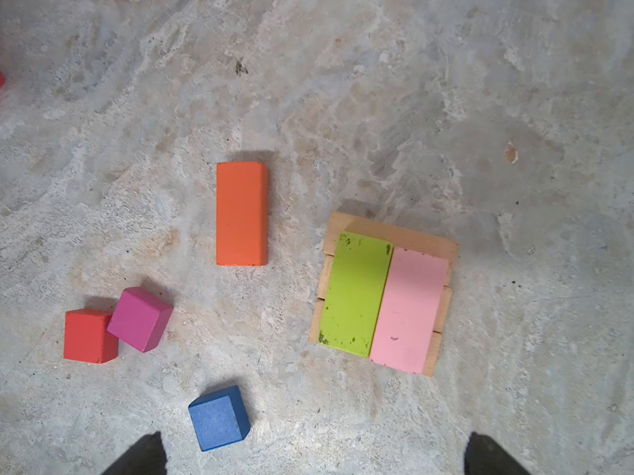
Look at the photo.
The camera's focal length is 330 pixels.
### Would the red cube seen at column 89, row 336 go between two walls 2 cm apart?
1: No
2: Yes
1

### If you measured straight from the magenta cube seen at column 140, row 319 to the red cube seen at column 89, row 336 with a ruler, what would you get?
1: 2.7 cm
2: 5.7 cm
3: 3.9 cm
3

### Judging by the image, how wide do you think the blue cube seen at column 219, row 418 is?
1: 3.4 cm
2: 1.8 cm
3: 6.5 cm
1

